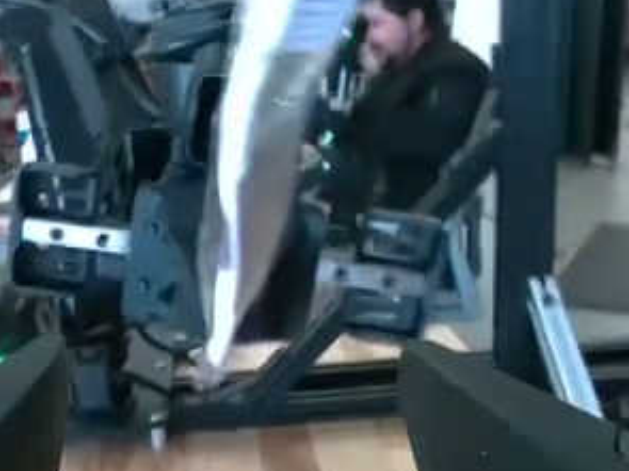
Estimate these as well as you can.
Depth order question: does the point at <561, 405> come after the point at <595, 5> going away from the camera? Answer in JSON.
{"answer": false}

depth from camera for the point at <192, 450>
Answer in centimetres. A rough figure will do. Answer in JSON.
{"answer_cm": 55}

Find the depth of the point at <114, 109>. Answer in centimetres. A rough figure will do. Answer in JSON.
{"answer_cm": 44}

